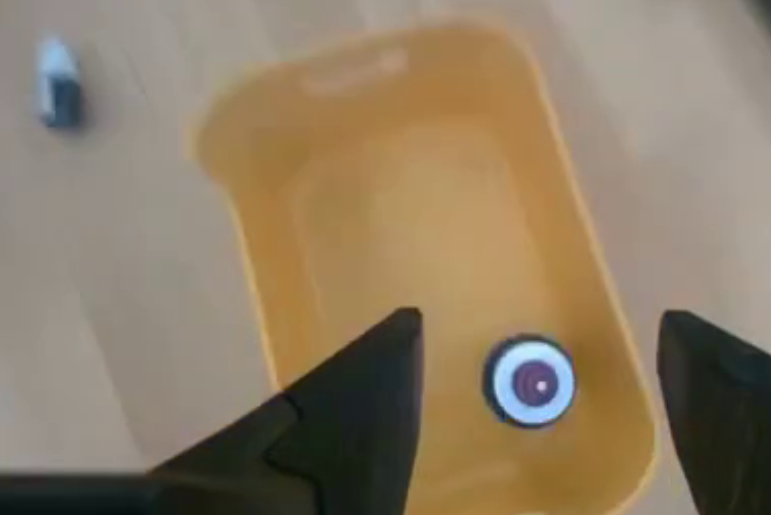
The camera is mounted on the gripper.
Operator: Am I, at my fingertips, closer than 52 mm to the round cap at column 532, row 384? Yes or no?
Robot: no
